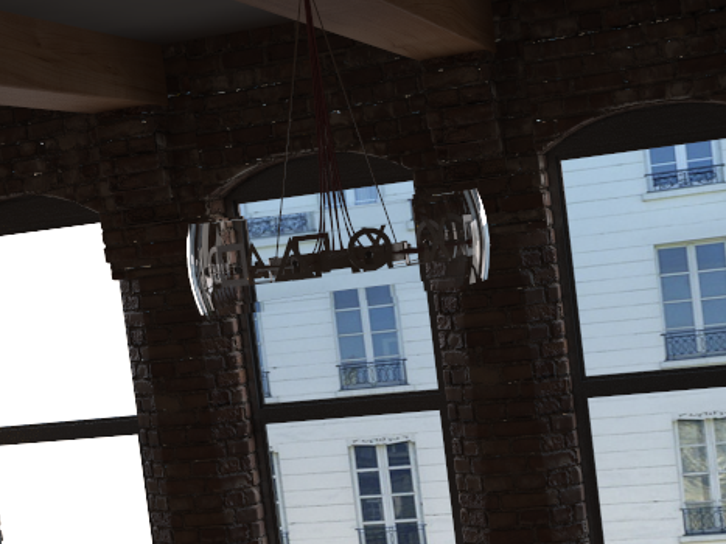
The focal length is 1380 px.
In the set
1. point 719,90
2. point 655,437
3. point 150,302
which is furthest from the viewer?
point 150,302

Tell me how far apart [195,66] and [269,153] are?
51cm

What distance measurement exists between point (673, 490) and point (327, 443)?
1528mm

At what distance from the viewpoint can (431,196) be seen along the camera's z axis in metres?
3.40

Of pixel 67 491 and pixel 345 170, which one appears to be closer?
pixel 345 170

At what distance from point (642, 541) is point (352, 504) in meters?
1.29

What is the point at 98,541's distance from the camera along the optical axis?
21.5ft

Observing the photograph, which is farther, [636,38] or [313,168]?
[313,168]

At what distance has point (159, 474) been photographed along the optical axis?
6258mm

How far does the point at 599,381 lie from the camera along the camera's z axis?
580cm

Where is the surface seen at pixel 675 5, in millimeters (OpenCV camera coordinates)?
(1217, -1037, 5421)

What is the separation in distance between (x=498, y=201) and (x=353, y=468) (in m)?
1.40

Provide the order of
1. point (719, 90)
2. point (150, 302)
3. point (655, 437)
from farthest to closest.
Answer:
point (150, 302) > point (655, 437) > point (719, 90)

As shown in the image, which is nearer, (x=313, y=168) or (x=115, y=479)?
(x=313, y=168)

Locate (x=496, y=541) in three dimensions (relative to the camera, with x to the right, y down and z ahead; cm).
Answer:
(57, 114, 581)

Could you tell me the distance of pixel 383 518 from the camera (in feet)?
20.1

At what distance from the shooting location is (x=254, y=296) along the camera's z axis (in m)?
3.37

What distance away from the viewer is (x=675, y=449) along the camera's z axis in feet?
18.8

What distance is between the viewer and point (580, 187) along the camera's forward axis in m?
5.81

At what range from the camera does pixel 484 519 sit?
229 inches

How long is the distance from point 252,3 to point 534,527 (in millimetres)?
2890

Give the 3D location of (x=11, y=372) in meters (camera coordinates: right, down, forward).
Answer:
(-1.70, 0.49, 6.64)

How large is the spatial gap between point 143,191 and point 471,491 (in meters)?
1.93
